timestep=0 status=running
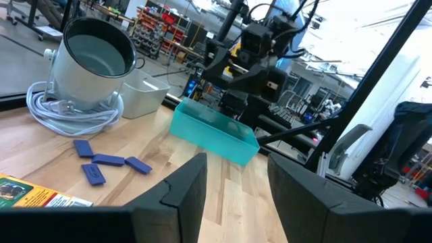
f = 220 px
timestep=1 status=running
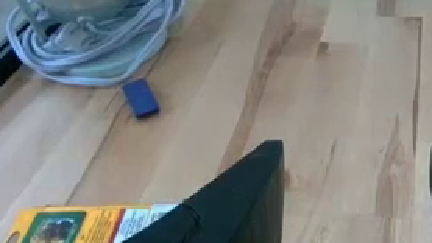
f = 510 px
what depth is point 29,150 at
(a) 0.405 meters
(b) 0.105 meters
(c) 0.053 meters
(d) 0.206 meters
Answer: a
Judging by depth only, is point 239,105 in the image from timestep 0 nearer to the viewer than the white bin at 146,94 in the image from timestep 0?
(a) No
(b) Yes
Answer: a
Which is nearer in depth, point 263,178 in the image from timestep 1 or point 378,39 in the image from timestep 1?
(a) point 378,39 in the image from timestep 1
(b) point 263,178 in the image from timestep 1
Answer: b
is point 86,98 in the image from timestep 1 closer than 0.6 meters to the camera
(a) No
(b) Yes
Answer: b
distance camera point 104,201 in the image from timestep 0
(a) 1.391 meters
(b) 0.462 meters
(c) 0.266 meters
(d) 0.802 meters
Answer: c
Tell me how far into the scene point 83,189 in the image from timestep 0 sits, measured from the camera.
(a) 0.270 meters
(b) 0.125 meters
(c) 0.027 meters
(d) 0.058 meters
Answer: a
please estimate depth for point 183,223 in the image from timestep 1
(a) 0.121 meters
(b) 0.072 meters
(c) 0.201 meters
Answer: b
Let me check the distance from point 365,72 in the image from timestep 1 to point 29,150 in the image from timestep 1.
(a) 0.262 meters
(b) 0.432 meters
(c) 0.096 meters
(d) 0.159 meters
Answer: a
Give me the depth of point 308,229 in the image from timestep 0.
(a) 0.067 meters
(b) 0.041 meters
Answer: a
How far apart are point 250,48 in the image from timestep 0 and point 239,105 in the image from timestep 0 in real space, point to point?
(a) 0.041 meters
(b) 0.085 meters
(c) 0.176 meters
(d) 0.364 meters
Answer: d
